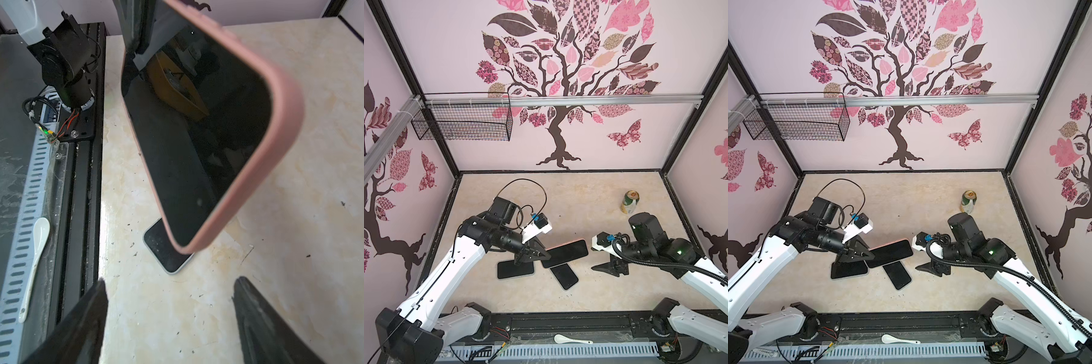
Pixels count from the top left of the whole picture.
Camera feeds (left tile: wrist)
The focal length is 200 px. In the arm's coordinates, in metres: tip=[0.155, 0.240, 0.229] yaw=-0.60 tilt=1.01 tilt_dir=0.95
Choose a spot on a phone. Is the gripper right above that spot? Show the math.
Phone: pixel (196, 125)
Where the gripper would land: (167, 301)
Gap right in the image ≈ 0.007 m
Gap up in the image ≈ 0.048 m
Image right, in the arm's axes = (cos(yaw), sin(yaw)) = (cos(-0.60), sin(-0.60)) = (0.825, -0.565)
Image up, in the arm's axes = (-sin(yaw), cos(yaw)) = (0.565, 0.825)
Move = gap right × image right + gap up × image up = 0.007 × (0.825, -0.565) + 0.048 × (0.565, 0.825) = (0.033, 0.036) m
Target = tip + move = (0.155, 0.240) + (0.033, 0.036) = (0.188, 0.276) m
Distance to move = √(0.033² + 0.036²) = 0.049 m
Lined up (within 0.02 m)? 0.049 ≥ 0.02, so no
